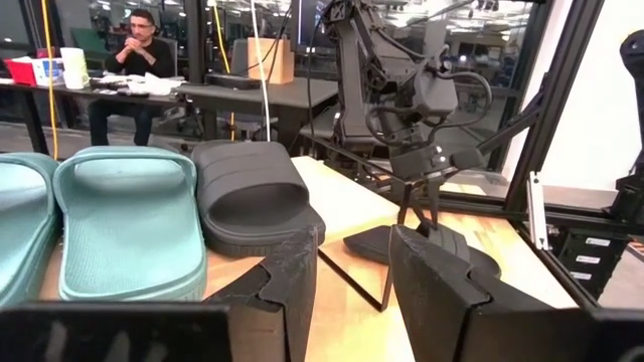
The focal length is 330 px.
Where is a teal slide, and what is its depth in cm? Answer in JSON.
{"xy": [124, 186], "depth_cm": 28.5}
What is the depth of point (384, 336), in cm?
38.6
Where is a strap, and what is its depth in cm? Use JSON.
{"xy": [32, 160], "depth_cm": 24.9}
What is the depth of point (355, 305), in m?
0.429
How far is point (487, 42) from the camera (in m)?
3.136
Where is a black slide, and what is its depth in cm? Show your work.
Position in the image: (256, 209)
Edges: (199, 205), (305, 185)
Size in the image = √((305 − 199)² + (205 − 185)²) = 108 px
Actual size ≈ 8.7 cm
Distance = focal length × actual size / size in the image = 330 × 8.7 / 108 = 26.6 cm
